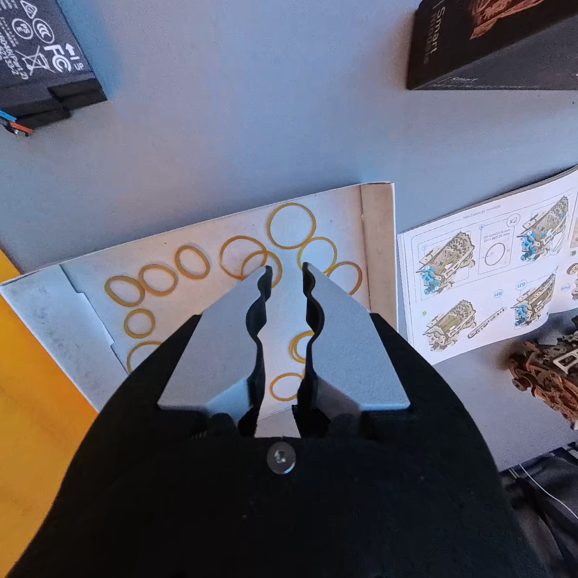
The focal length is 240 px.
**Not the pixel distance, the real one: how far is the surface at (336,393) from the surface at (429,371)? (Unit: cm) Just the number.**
2.9

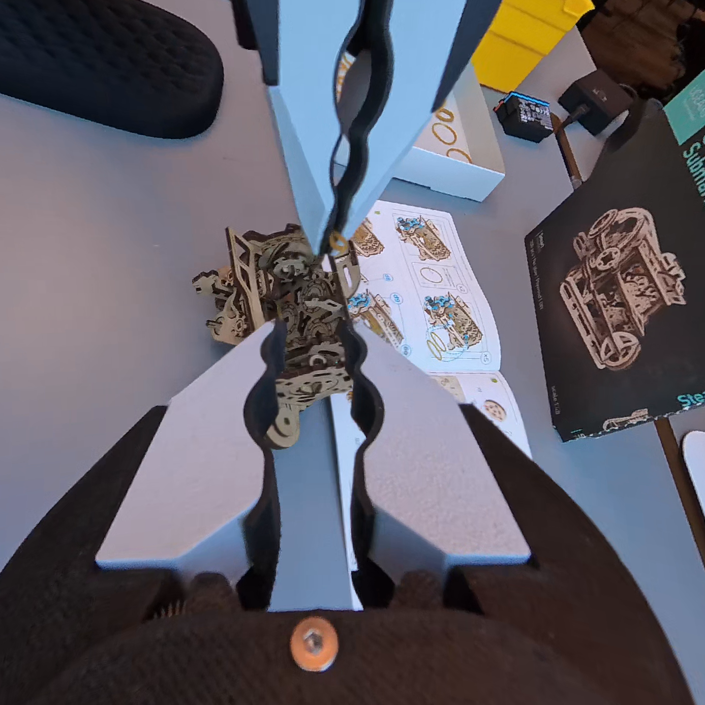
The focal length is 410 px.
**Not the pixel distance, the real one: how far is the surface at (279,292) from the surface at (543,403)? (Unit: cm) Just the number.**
22.6

